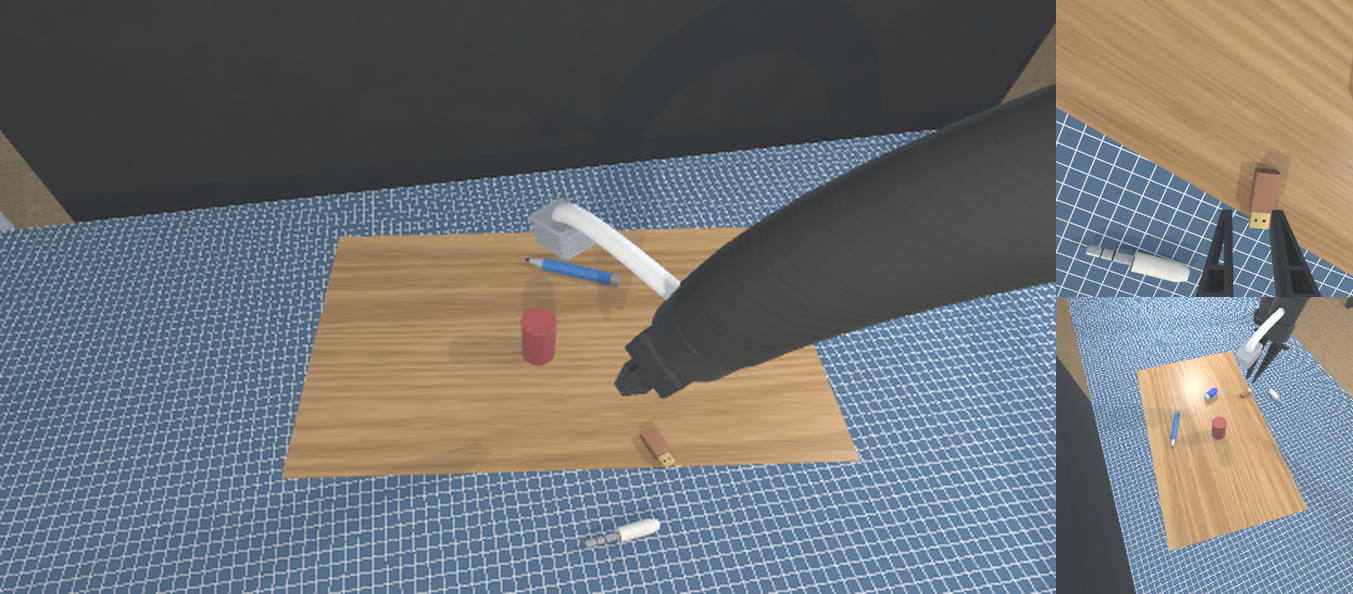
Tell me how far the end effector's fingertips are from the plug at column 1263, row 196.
~9.5 centimeters
